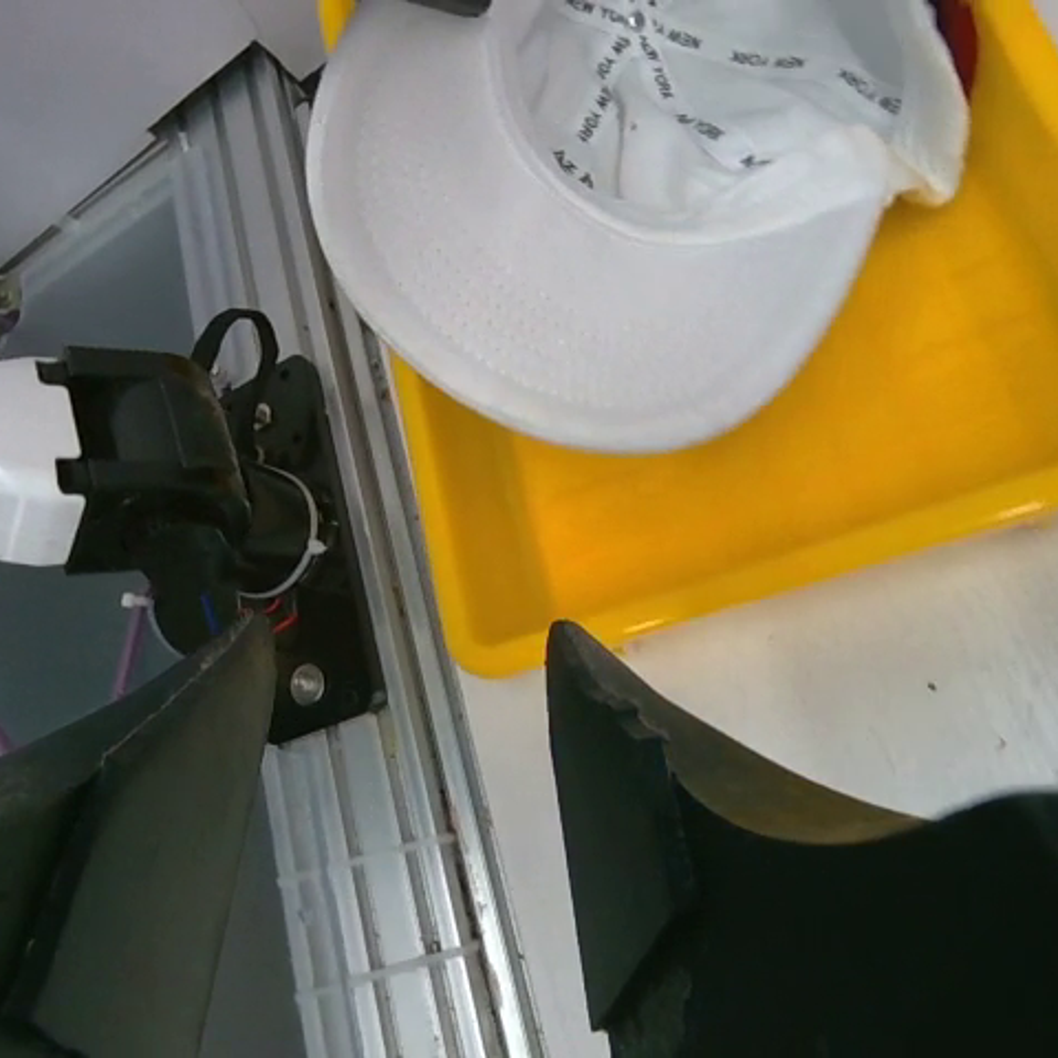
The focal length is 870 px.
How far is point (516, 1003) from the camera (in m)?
0.347
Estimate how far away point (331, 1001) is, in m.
0.387
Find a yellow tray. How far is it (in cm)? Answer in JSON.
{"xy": [968, 397], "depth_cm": 30.9}
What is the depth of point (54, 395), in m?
0.314
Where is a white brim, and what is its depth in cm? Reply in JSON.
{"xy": [591, 331], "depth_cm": 26.8}
